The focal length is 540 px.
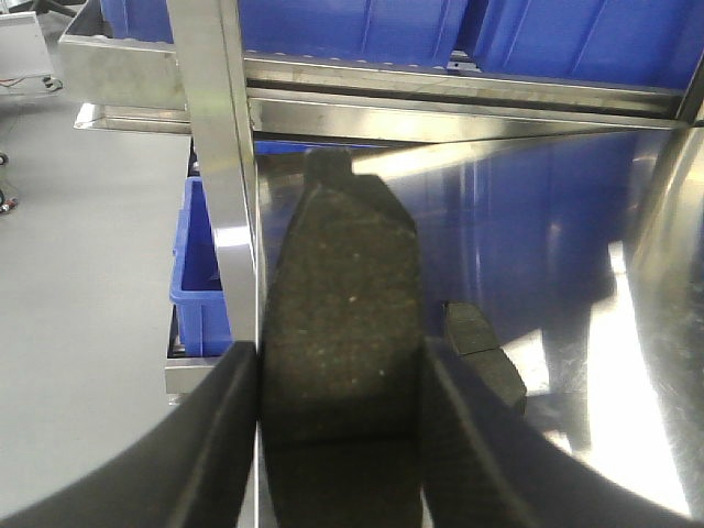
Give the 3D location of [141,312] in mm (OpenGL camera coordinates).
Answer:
(-525, -187, -1460)

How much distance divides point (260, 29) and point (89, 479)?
68.1cm

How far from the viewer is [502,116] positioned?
2.147 ft

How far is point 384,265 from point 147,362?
1349mm

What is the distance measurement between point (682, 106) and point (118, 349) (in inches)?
49.96

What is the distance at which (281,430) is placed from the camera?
0.11 meters

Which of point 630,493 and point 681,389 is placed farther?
point 681,389

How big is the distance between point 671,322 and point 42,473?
1.18 m

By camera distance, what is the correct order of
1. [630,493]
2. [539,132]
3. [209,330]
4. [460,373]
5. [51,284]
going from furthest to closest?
[51,284]
[209,330]
[539,132]
[460,373]
[630,493]

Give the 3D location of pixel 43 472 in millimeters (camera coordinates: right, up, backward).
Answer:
(-602, -468, -1125)

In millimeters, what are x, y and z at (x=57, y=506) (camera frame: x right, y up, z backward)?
(-37, -35, -73)

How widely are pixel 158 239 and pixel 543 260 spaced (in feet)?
4.61

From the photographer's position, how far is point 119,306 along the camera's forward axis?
1.48 metres

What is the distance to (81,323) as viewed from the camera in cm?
142.5

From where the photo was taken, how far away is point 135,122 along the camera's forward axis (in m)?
0.65

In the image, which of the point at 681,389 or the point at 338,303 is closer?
the point at 338,303

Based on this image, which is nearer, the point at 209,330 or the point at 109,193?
the point at 209,330

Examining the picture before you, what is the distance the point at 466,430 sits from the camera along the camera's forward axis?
3.19 inches

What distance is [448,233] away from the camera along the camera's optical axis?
20.46 inches

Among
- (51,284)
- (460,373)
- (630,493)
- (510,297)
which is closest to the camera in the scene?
(630,493)

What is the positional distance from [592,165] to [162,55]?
19.27 inches

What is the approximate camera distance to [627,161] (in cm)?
63.1

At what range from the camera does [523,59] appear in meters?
0.71
